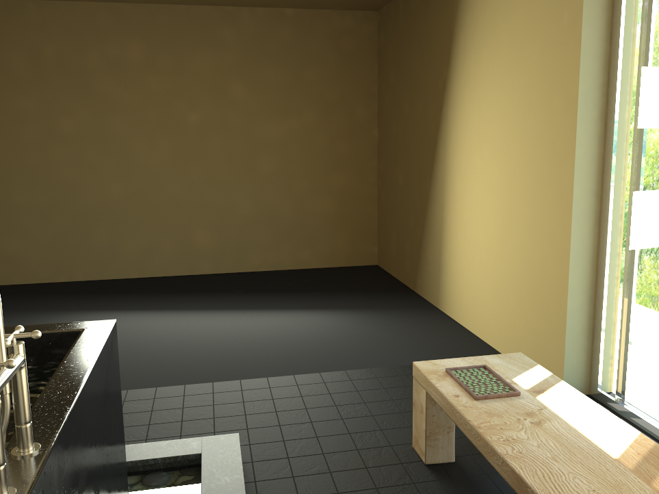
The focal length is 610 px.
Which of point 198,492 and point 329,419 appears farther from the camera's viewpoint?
point 329,419

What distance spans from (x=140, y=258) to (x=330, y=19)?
309 cm

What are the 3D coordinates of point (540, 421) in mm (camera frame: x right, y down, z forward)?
(723, 597, 2075)

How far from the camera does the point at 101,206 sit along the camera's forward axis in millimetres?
5995

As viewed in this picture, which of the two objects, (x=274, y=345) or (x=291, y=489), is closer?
(x=291, y=489)

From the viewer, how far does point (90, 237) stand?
6.03 metres

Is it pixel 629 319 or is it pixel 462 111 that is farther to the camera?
pixel 462 111

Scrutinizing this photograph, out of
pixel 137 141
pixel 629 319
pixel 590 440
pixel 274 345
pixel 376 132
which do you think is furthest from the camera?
pixel 376 132

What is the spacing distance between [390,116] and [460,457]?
3.98 metres

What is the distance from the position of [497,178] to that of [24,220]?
451cm

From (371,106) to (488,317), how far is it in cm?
309

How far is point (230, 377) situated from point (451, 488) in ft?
5.18

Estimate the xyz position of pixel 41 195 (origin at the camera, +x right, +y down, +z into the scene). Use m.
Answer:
(-2.78, -0.50, 5.87)

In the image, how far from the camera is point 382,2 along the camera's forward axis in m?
5.80

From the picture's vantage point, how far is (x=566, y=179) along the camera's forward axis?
307cm

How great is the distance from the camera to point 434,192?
4892 millimetres

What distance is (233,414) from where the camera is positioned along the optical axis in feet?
10.1

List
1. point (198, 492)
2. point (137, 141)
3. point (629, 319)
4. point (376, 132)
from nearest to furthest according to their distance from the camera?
point (198, 492) → point (629, 319) → point (137, 141) → point (376, 132)

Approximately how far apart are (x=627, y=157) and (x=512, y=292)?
1121mm

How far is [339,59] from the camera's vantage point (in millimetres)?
6210

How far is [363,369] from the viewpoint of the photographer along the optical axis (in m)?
3.64

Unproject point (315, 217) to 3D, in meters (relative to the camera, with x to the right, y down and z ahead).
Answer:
(-0.15, -0.31, 6.44)

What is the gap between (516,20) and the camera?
349 cm
